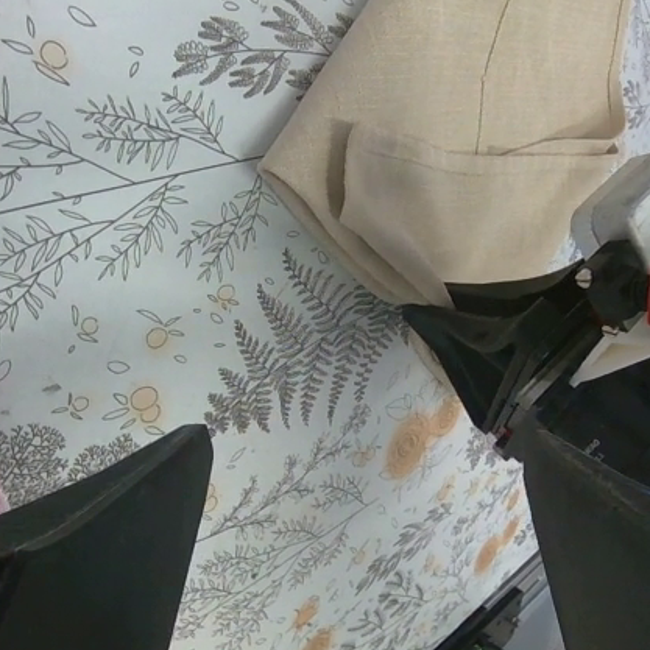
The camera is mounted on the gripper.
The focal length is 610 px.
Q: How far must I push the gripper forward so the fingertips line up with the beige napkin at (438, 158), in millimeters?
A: Approximately 195 mm
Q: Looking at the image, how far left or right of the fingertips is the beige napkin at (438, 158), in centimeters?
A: 3.5 cm to the right
